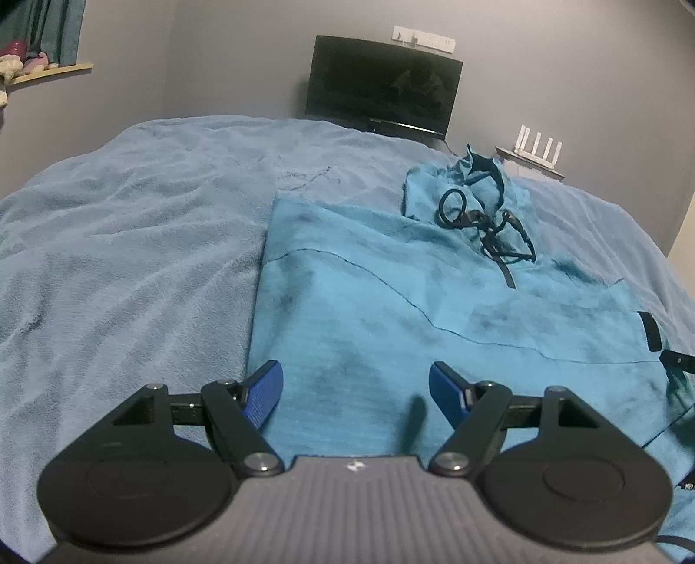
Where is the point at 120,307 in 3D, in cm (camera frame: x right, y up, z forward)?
(-19.3, -1.5, 22.1)

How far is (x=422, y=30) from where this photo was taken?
1.31 meters

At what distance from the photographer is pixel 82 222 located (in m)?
0.30

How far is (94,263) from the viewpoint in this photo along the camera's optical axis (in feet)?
0.78

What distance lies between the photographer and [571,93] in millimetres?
1283

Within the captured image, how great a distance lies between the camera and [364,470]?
59mm

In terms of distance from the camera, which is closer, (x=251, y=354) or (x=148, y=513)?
(x=148, y=513)

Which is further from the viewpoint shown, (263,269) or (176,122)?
(176,122)

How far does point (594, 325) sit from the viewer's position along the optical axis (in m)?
0.35

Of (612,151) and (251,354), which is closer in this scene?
(251,354)

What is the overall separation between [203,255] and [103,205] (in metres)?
0.23

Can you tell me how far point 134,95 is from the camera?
135.4 centimetres

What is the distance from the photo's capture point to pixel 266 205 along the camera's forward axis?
39.6 cm

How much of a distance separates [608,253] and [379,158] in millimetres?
579

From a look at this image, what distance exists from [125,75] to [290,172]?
1728mm

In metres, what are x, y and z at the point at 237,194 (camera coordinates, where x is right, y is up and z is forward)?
(-0.158, 0.132, 0.414)

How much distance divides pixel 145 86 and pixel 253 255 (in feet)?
6.69

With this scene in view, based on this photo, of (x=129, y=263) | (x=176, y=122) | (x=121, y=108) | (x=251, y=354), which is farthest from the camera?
(x=121, y=108)

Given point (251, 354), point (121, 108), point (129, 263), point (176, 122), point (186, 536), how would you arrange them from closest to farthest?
point (186, 536) < point (251, 354) < point (129, 263) < point (176, 122) < point (121, 108)

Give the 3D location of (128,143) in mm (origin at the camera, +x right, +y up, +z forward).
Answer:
(-553, 363, 602)

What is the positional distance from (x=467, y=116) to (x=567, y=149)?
64.7 cm

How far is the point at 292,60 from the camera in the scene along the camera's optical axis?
146.6 centimetres

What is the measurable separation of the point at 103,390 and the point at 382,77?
1661mm
